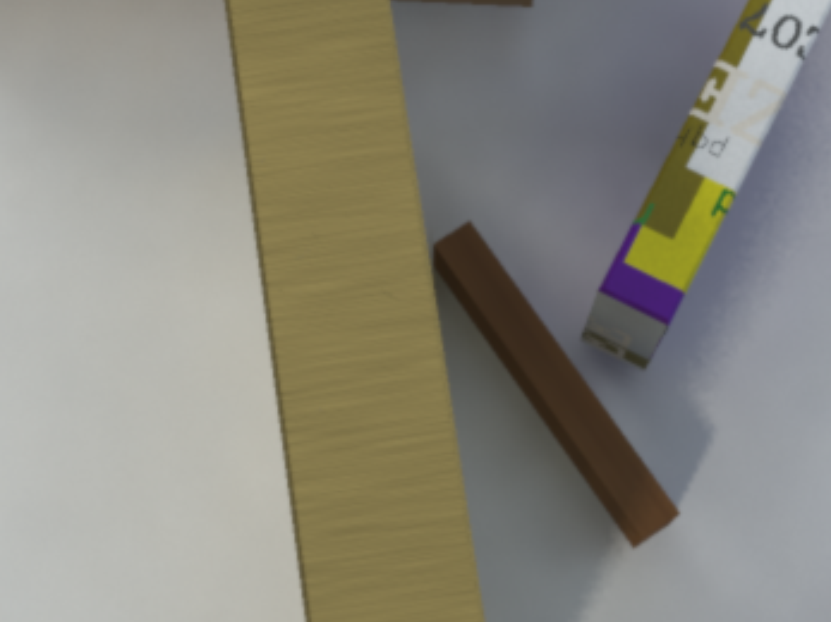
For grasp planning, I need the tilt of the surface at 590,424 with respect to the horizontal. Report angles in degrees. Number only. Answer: 0
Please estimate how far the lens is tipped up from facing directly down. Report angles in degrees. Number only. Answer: 15
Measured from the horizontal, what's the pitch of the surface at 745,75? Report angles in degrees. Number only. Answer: 0
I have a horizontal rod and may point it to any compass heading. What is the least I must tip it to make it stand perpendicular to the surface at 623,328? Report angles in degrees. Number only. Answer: 0
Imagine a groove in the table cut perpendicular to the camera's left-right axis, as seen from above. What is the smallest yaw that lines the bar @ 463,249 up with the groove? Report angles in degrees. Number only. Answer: 34
